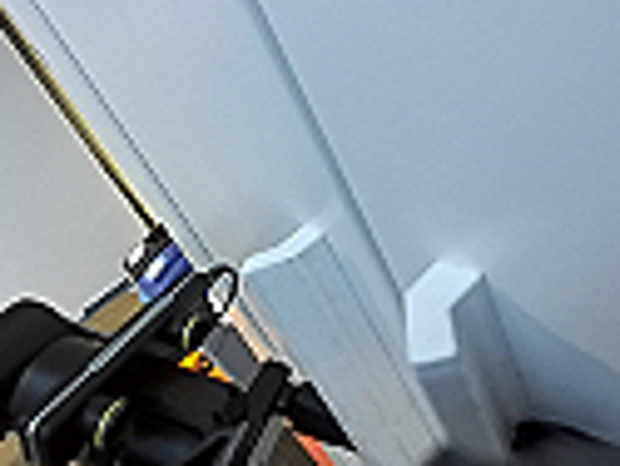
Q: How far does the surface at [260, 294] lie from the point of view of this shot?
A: 15.7 cm from the camera.
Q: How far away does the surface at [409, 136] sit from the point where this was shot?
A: Close to 9.0 cm.
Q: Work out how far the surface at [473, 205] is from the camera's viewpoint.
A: The depth is 8.8 cm.
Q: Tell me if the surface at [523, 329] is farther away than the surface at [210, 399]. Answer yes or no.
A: No.
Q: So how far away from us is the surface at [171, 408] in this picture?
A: Close to 19.9 cm.
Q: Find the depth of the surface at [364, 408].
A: That's 17.8 cm.
